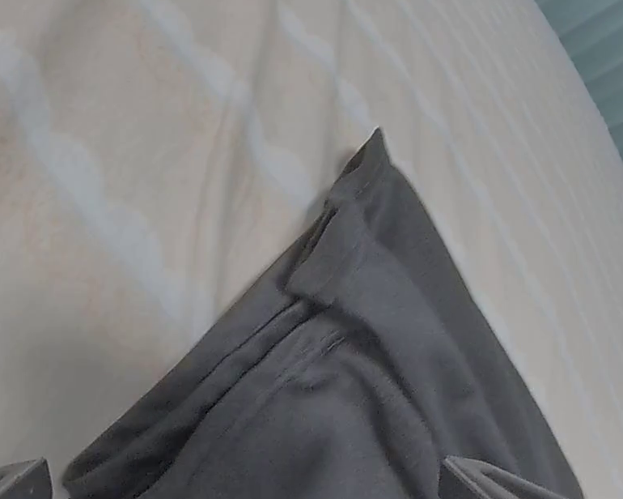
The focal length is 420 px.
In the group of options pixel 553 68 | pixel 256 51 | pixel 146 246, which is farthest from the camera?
pixel 553 68

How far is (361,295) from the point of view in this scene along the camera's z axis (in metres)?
0.166

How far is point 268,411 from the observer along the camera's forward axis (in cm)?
13.0

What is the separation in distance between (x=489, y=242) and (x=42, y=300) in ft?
0.878

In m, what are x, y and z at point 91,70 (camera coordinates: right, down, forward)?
(-0.074, -0.063, 0.126)

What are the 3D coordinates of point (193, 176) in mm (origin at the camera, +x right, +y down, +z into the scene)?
(-41, -26, 142)

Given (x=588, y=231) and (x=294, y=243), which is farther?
(x=588, y=231)

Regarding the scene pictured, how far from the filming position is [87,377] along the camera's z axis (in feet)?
0.330

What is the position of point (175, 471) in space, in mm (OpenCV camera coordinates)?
(-36, 62, 104)

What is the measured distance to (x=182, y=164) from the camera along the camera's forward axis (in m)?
0.141

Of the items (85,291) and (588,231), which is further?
(588,231)

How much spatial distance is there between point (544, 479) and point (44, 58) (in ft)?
1.112

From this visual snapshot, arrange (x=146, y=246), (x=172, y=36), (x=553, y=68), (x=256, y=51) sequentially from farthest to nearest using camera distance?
1. (x=553, y=68)
2. (x=256, y=51)
3. (x=172, y=36)
4. (x=146, y=246)

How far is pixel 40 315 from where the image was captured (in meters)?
0.097

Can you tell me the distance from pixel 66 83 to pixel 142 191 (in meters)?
0.046

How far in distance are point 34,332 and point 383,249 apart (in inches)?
5.69

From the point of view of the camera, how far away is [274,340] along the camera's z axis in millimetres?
139

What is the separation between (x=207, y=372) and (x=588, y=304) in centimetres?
44.1

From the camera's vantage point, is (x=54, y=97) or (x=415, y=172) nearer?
(x=54, y=97)

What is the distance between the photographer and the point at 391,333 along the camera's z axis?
169 millimetres

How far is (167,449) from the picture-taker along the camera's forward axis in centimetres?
10.6

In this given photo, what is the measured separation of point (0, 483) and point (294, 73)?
0.197m

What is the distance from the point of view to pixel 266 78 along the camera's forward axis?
7.22 inches
